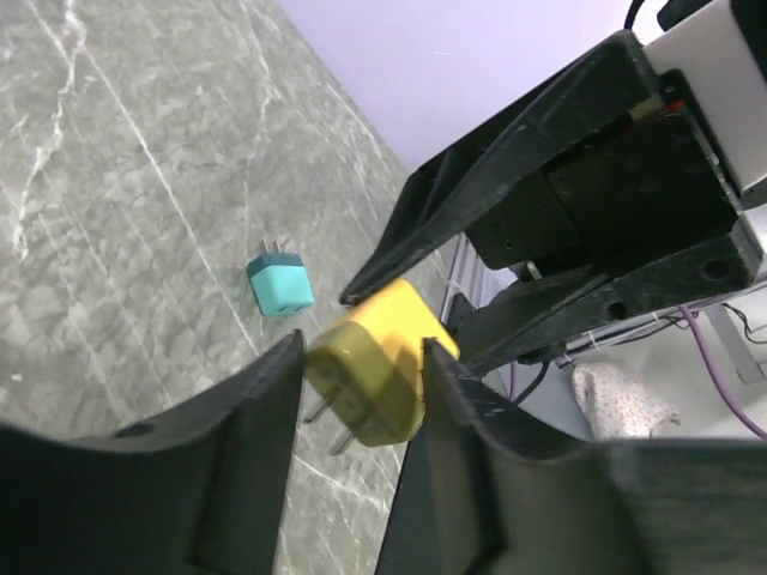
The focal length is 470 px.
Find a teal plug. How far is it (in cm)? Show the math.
Position in the image: (278, 276)
Endpoints: (253, 287), (305, 268)
Size in the image = √((305 − 253)² + (287 − 268)²) = 55 px
Physical size ≈ 4.4 cm
Distance = focal length × physical size / size in the image = 470 × 4.4 / 55 = 37.6 cm
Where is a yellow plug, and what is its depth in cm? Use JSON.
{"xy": [366, 362], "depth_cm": 14.3}
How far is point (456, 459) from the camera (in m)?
0.076
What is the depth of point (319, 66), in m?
0.660
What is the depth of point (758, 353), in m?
0.762
